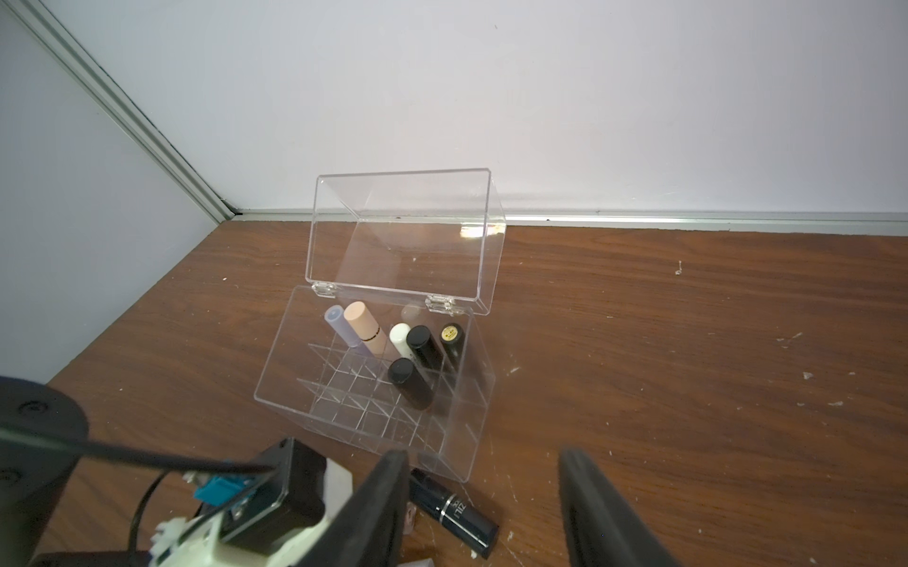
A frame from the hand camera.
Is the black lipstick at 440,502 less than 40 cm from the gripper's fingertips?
yes
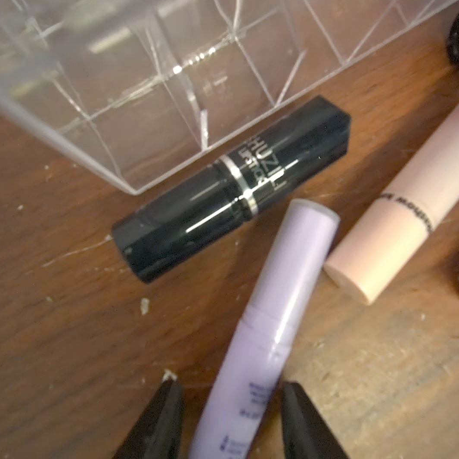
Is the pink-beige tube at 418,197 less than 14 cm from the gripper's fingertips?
yes
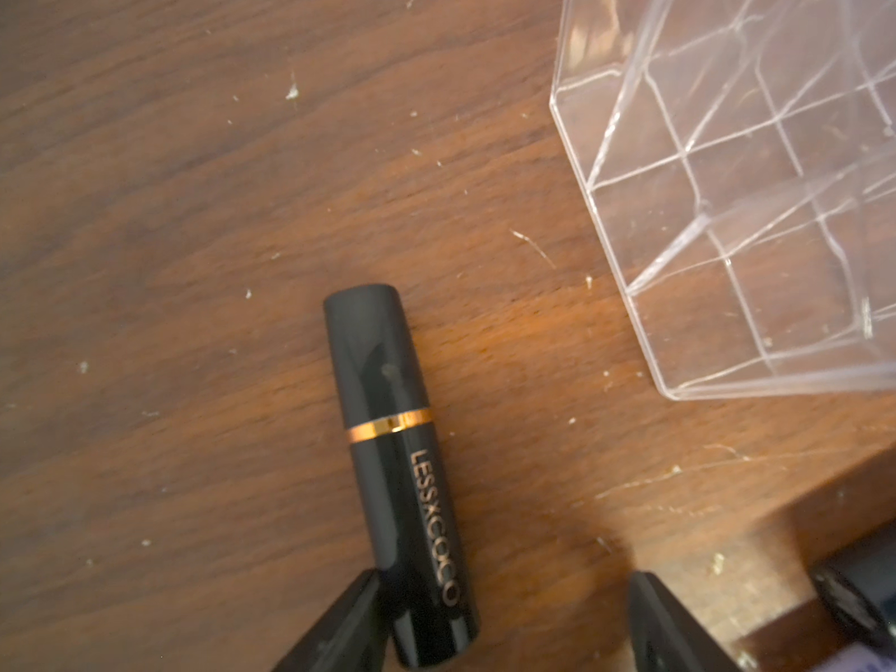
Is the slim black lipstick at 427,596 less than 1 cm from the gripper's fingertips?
no
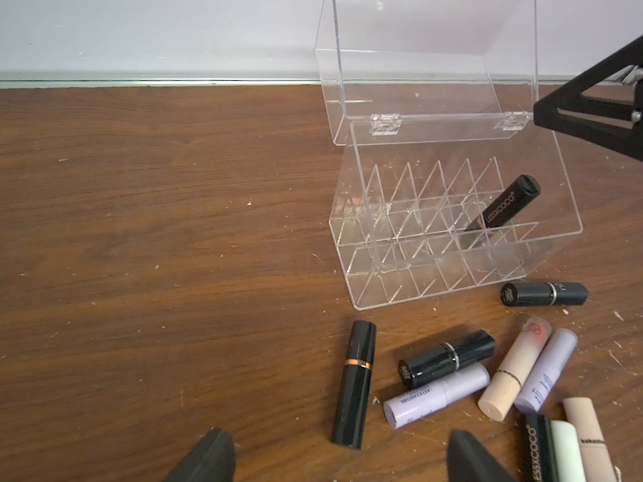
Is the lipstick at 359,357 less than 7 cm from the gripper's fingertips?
no
